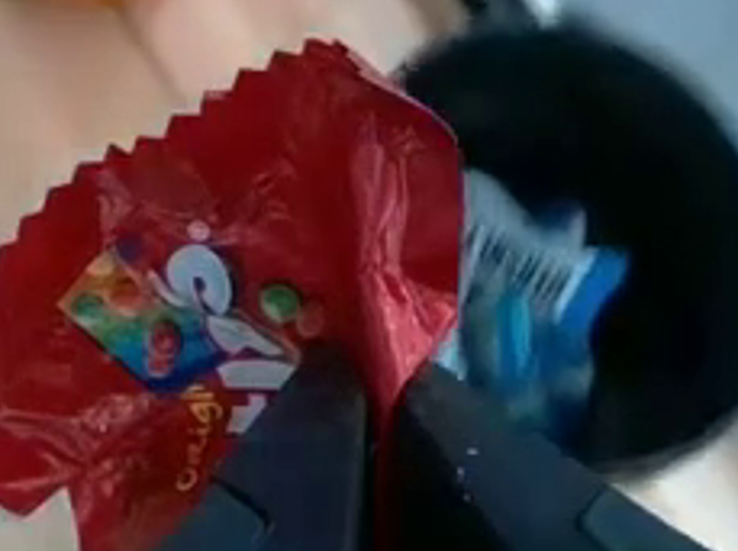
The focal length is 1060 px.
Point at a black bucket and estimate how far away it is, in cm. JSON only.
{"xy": [584, 127], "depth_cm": 37.3}
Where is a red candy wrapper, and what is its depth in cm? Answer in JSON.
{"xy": [249, 240], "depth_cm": 11.6}
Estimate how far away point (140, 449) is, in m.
0.121
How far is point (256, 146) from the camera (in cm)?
11.5
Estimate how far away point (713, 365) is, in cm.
33.7
